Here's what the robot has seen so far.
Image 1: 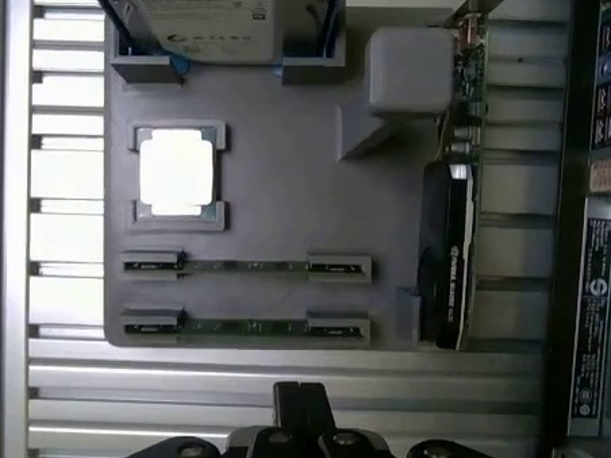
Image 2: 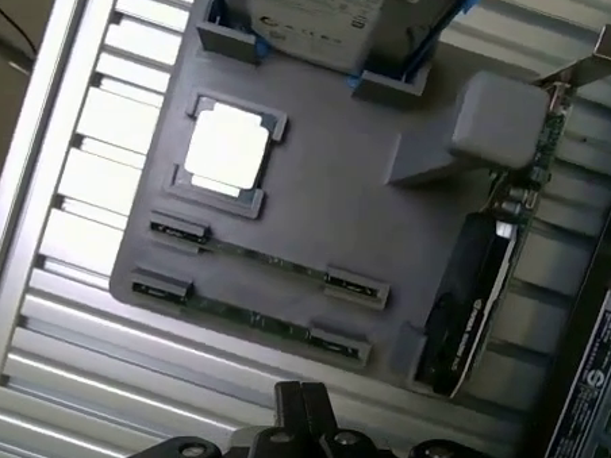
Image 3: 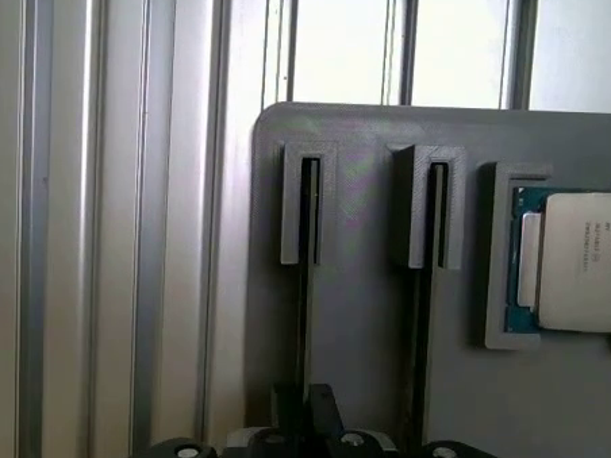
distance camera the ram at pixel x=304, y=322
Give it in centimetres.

~16.3 cm

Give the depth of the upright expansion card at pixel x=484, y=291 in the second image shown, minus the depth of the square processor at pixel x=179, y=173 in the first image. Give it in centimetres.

-4.8 cm

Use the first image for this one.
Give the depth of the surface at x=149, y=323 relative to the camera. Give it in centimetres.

~29.6 cm

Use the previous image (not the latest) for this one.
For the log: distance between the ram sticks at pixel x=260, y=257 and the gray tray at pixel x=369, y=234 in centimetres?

~6.7 cm

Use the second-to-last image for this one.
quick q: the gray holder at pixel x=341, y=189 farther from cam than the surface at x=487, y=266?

Yes

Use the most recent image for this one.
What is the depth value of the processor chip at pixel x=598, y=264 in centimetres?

~16.7 cm

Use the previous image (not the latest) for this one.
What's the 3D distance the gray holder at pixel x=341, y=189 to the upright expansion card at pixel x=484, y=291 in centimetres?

~10.7 cm

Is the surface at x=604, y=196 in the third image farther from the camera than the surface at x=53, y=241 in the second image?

No

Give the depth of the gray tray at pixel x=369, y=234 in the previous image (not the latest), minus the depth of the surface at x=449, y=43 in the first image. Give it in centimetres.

13.7 cm

